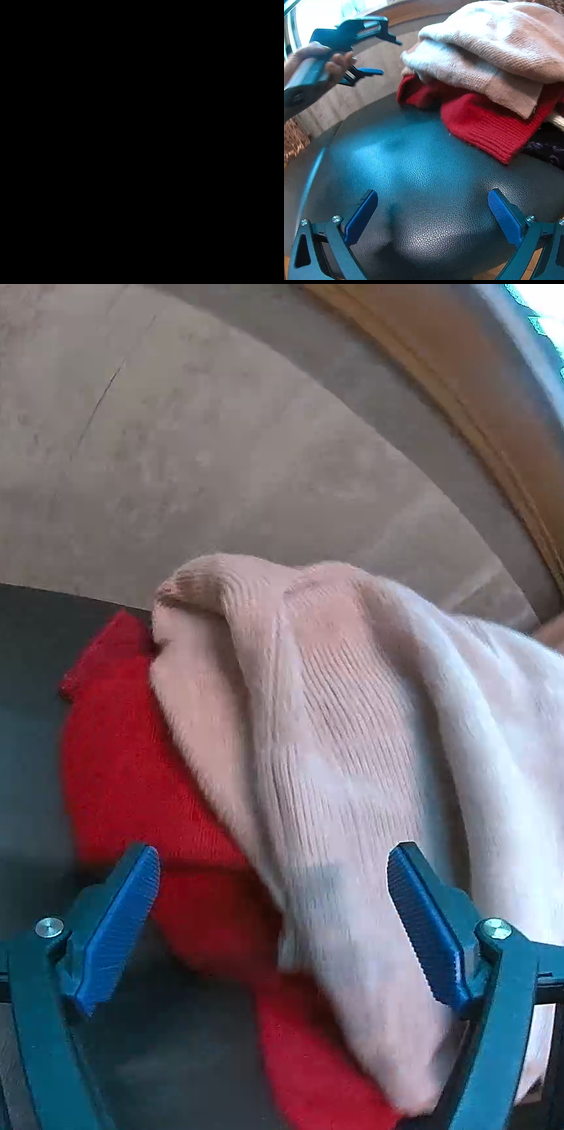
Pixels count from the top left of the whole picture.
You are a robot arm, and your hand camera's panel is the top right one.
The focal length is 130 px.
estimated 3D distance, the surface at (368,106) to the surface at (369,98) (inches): 7.0
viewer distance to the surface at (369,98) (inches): 23.7
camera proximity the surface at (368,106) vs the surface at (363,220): surface at (363,220)
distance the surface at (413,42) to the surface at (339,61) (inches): 17.6
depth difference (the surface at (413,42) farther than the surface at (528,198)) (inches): 15.1
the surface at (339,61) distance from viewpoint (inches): 6.4
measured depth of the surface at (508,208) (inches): 2.6
